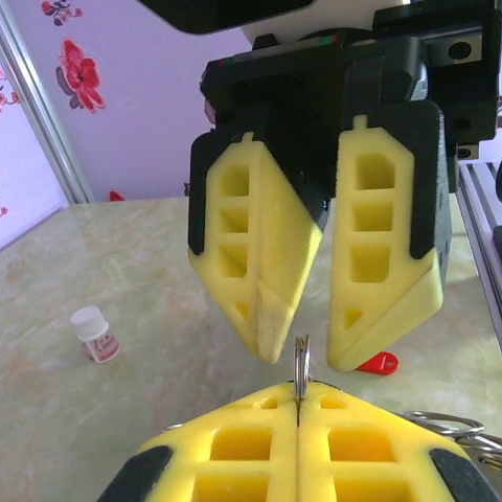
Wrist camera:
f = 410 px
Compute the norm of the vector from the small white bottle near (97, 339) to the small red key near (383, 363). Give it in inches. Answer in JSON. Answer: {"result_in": 10.3}
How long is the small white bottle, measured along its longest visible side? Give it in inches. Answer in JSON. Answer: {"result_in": 2.2}
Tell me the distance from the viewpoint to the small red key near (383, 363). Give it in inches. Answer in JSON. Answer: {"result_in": 13.2}
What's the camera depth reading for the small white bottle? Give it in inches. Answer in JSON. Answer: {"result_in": 15.1}
